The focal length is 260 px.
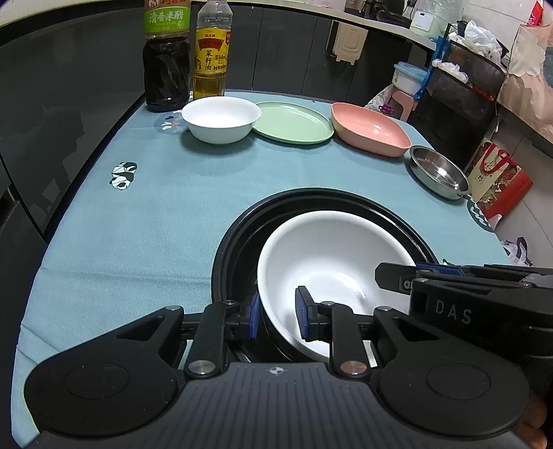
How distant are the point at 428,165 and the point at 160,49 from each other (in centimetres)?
49.6

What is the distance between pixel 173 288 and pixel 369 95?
1.988 m

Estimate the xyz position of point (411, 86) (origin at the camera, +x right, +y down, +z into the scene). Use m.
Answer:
(0.706, -0.761, 1.067)

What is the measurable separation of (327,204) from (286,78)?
170.7cm

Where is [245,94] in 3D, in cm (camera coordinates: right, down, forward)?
(-6.2, -27.9, 47.1)

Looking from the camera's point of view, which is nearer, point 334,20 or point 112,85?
point 112,85

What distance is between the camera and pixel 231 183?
28.3cm

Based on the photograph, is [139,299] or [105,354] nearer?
[105,354]

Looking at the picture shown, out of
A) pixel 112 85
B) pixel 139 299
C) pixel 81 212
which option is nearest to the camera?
pixel 139 299

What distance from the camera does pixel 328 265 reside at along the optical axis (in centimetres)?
20.1

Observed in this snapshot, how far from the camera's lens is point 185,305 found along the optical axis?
18.3 centimetres

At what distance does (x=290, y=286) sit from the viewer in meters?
0.185

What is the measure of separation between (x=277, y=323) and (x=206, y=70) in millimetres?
388

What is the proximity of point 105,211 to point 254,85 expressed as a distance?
5.555 feet

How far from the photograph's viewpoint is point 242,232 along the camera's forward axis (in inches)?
6.80

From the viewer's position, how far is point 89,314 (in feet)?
0.520

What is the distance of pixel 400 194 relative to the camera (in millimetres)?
325

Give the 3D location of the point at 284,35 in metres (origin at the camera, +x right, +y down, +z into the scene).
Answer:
(0.052, -1.263, 1.321)

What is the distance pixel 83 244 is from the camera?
19.9 centimetres

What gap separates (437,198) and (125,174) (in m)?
0.435

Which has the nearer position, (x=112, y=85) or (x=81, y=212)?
(x=81, y=212)

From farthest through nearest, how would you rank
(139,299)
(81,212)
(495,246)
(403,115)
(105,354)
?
(403,115)
(495,246)
(81,212)
(139,299)
(105,354)

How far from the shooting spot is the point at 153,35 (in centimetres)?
27.8
